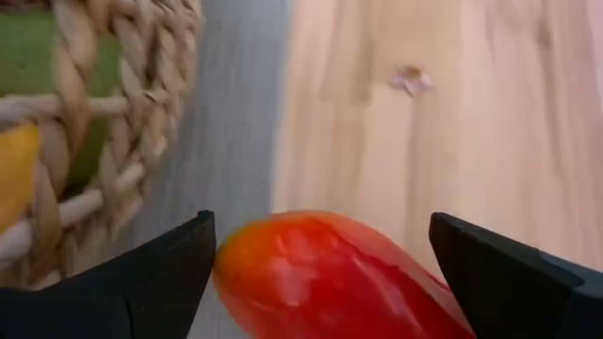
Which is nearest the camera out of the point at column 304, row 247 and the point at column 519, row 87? The point at column 304, row 247
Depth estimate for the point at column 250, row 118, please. 16.5 centimetres
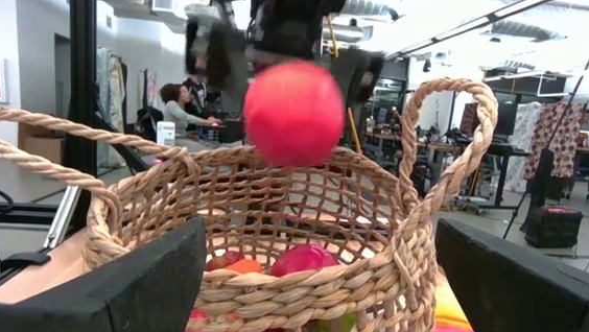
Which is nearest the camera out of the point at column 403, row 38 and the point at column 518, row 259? The point at column 518, row 259
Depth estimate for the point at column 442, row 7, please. 474.2 centimetres
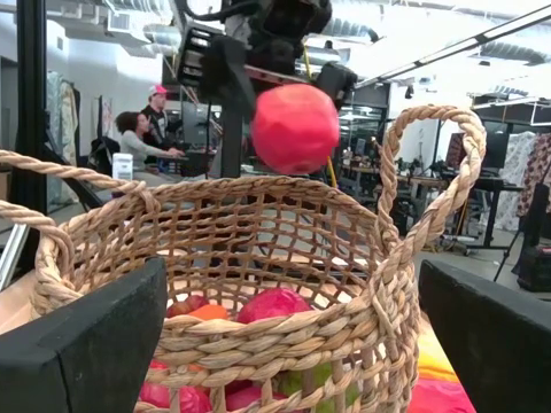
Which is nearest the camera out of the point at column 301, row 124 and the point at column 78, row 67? The point at column 301, row 124
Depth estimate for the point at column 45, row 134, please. 65.4 centimetres
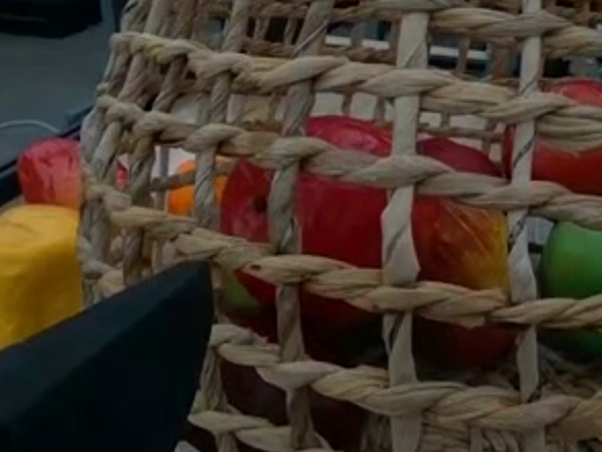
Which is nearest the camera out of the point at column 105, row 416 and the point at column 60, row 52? The point at column 105, row 416
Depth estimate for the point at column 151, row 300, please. 9.1 centimetres
